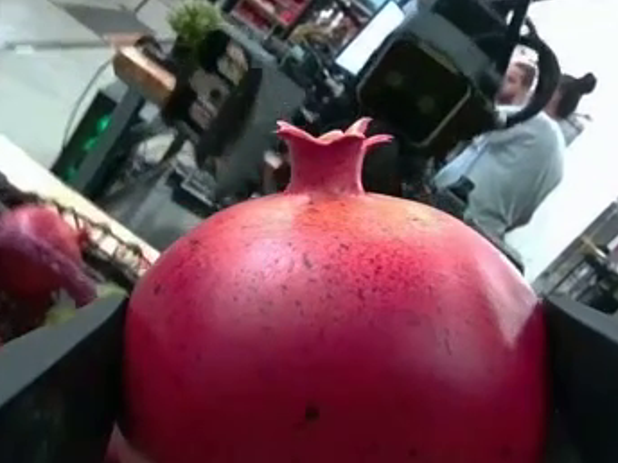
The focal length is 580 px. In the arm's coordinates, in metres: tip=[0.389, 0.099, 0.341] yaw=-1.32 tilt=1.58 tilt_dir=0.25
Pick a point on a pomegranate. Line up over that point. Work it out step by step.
Pomegranate: pixel (335, 352)
Where the gripper would land: (348, 325)
Error right in the picture ~ -0.010 m
Error up in the picture ~ -0.026 m
Picture right, in the arm's axes = (cos(yaw), sin(yaw)) = (cos(-1.32), sin(-1.32)) = (0.248, -0.969)
Picture up, in the arm's axes = (-sin(yaw), cos(yaw)) = (0.969, 0.248)
Move = error right * picture right + error up * picture up = -0.010 * (0.248, -0.969) + (-0.026) * (0.969, 0.248) = (-0.028, 0.003) m
Target = tip + move = (0.389, 0.099) + (-0.028, 0.003) = (0.361, 0.102) m
Distance to move = sqrt((-0.028)**2 + 0.003**2) = 0.028 m
Lined up before moving (within 0.02 m)? 0.028 >= 0.02, so no
